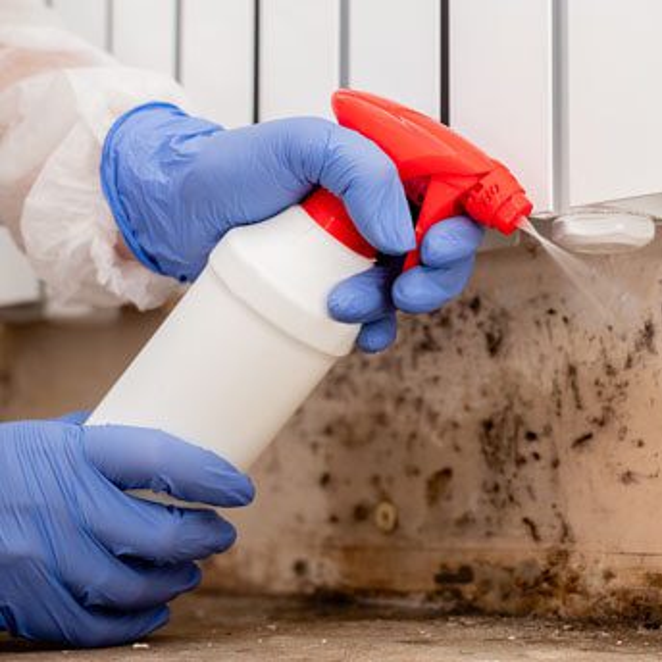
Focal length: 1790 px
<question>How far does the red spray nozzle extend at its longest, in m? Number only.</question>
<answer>0.095</answer>
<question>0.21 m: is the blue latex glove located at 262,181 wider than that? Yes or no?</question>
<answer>no</answer>
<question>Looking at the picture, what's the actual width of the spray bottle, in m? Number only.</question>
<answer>0.073</answer>
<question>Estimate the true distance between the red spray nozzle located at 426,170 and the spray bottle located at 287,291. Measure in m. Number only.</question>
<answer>0.081</answer>
